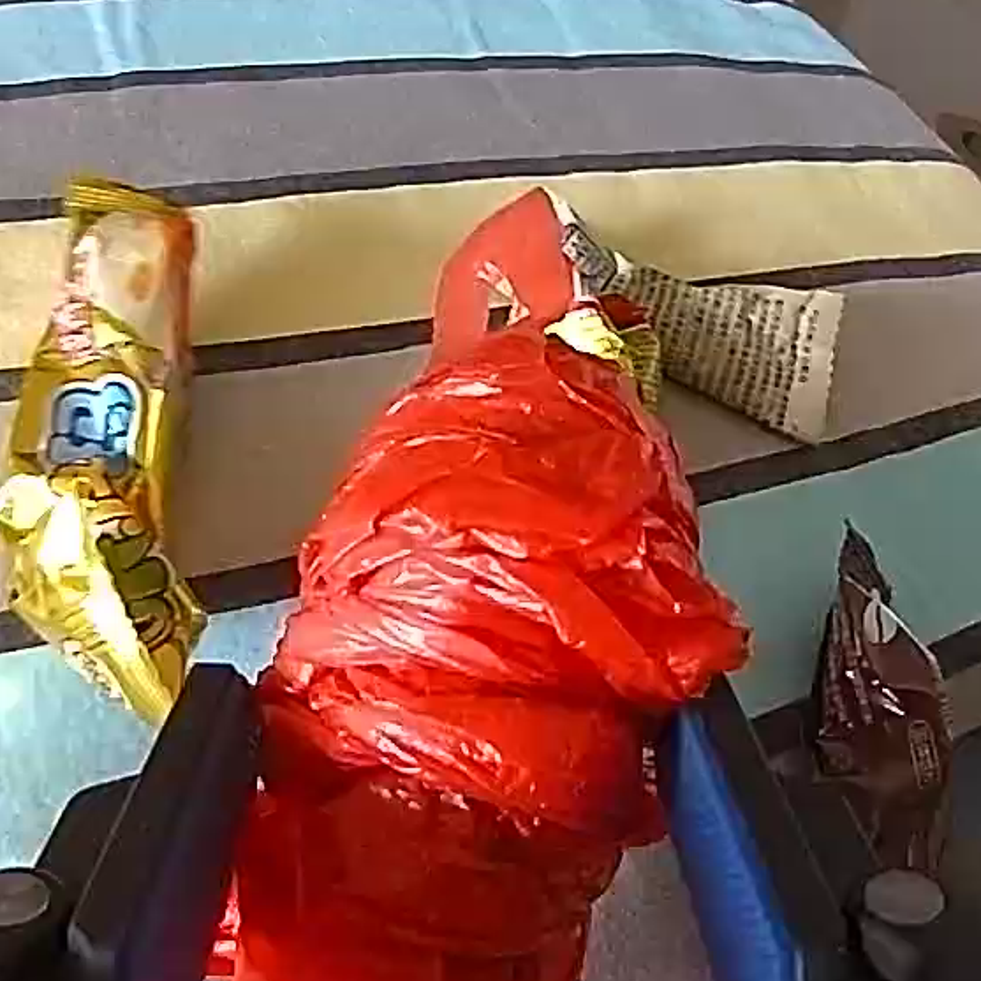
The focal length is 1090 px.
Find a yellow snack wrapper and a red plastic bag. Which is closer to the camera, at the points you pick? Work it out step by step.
Yellow snack wrapper: at (106, 379), depth ≈ 17.2 cm
Red plastic bag: at (508, 610), depth ≈ 10.2 cm
Comparison: 10.2 < 17.2
Closer to the camera: red plastic bag
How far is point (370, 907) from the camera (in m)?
0.097
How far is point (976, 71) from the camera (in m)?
1.749
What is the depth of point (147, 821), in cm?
8.7
